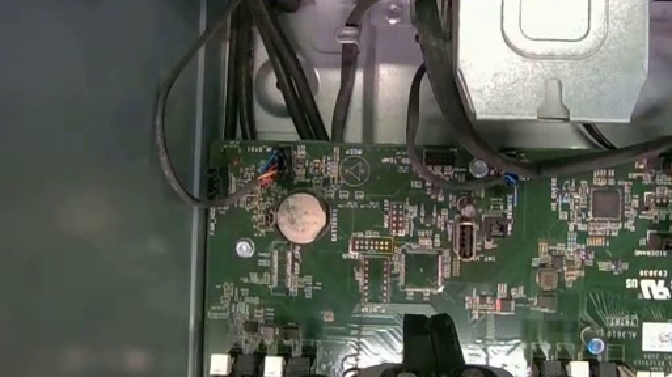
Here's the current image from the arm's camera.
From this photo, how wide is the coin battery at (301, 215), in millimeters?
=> 20 millimeters.
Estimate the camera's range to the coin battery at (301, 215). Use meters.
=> 0.206 meters.
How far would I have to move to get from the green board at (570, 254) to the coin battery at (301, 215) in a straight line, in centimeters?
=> 10.9 centimeters.
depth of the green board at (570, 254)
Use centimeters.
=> 20.9 centimeters.
